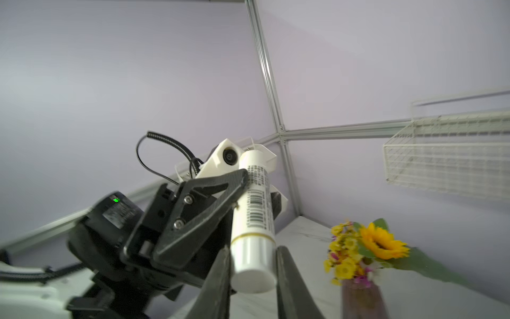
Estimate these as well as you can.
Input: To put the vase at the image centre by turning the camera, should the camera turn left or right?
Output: Right.
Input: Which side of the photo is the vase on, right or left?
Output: Right.
